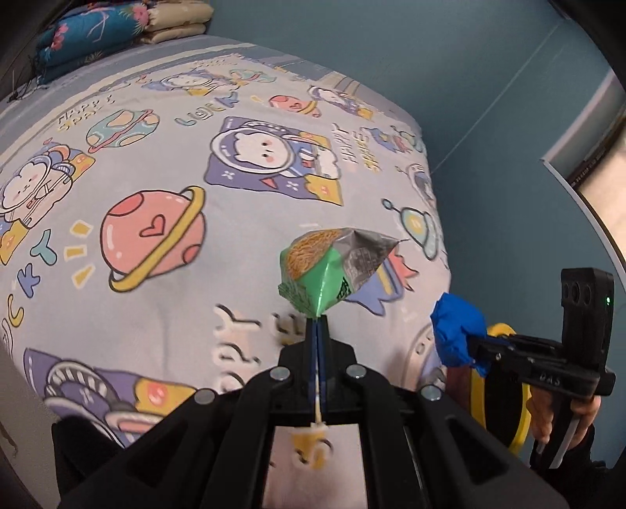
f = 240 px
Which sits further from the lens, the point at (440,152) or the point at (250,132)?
point at (440,152)
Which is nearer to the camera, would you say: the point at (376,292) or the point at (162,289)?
point at (162,289)
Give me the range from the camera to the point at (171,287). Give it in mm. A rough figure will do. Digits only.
231
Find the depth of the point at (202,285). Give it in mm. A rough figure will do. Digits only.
248
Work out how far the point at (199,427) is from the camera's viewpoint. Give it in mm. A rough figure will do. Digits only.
53
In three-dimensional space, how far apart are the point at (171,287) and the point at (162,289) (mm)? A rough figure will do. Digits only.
11
